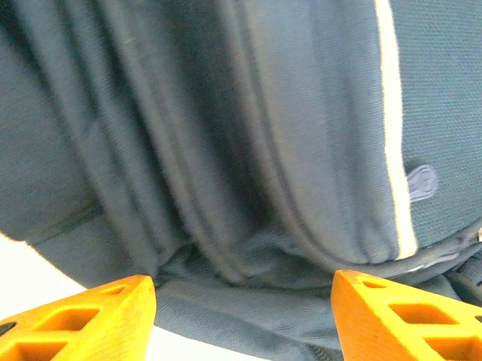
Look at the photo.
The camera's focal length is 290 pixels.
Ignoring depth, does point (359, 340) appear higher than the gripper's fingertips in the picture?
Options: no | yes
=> no
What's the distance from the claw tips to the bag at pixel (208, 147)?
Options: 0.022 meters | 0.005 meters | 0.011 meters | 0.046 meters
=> 0.046 meters
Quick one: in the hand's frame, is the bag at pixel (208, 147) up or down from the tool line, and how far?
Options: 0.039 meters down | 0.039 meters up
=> 0.039 meters up
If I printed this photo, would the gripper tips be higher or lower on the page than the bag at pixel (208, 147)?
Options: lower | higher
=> lower
